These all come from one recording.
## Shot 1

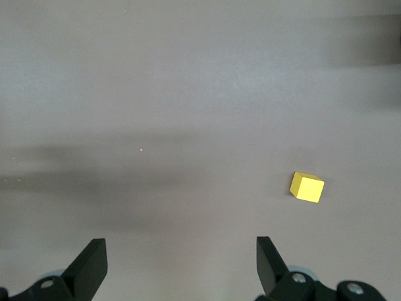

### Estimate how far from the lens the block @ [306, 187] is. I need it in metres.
0.549

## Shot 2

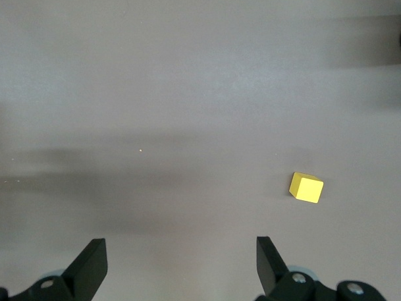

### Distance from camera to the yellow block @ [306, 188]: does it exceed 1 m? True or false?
False

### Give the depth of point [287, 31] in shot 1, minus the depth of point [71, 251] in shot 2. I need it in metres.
-0.109

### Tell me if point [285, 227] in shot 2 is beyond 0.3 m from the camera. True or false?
True

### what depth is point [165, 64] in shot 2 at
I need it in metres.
0.555

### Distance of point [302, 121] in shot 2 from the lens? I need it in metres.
0.570

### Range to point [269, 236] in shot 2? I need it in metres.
0.621

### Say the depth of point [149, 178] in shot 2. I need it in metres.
0.603

